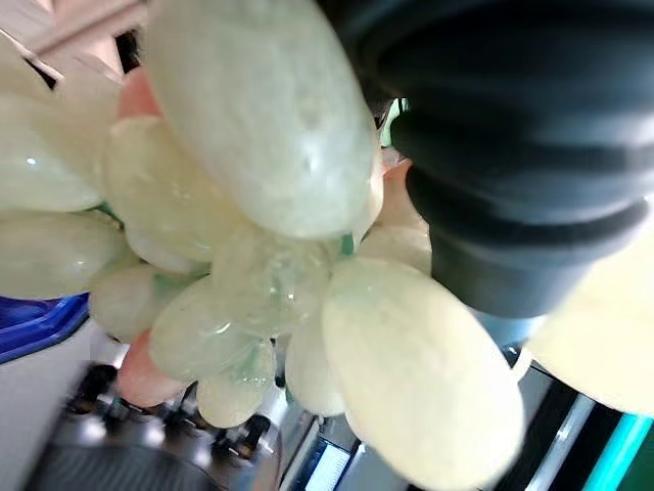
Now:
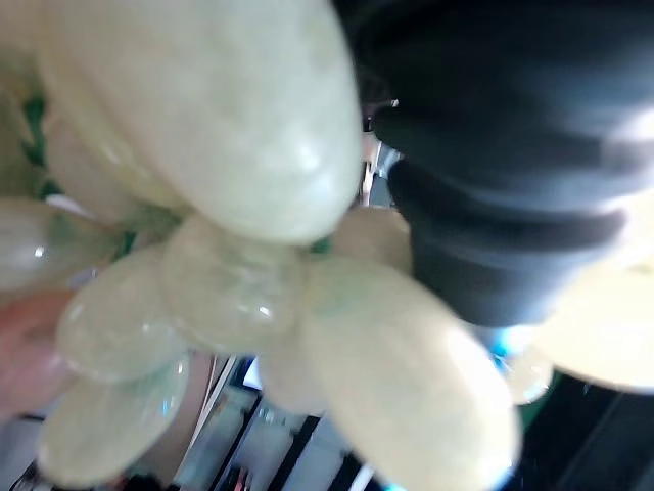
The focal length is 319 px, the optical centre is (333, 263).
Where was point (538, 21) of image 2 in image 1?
on the gripper
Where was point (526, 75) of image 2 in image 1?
on the gripper
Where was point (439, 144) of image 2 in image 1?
on the gripper
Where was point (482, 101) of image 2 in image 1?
on the gripper
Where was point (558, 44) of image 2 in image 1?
on the gripper
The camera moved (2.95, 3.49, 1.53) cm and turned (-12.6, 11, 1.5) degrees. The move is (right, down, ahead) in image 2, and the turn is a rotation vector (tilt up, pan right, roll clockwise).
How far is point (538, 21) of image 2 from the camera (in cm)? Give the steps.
Match in image 1: it moves with the camera, so can't triangulate
Estimated depth: about 3.7 cm
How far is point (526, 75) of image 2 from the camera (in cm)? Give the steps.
Match in image 1: it moves with the camera, so can't triangulate
Estimated depth: about 4.1 cm
